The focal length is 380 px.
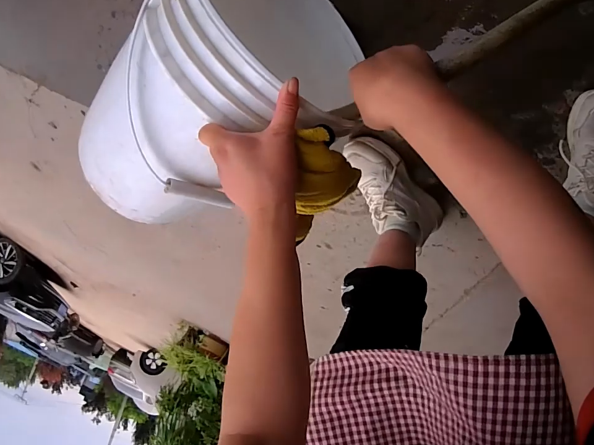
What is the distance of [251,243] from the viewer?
0.309m

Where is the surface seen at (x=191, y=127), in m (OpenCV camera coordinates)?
(-0.120, -0.108, 0.412)

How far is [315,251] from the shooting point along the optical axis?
3.591ft

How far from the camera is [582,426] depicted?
0.504 ft

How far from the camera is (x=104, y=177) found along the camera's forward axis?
487mm

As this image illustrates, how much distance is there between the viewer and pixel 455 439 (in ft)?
1.027

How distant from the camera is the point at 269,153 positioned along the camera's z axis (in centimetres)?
31.7

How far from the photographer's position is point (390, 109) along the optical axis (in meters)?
0.256

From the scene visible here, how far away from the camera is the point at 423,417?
35.9cm

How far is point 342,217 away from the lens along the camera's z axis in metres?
0.924
